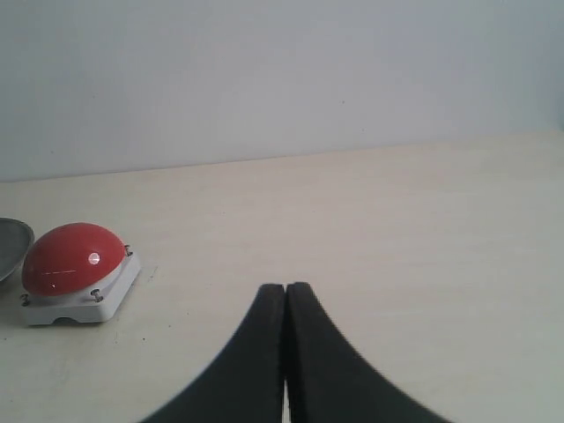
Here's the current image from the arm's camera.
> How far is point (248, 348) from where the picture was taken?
8 centimetres.
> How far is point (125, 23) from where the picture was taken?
58 centimetres.
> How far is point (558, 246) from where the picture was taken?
43 centimetres.
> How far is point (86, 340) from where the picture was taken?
38 centimetres.
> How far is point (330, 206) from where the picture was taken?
54 centimetres.
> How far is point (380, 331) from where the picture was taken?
36 centimetres.
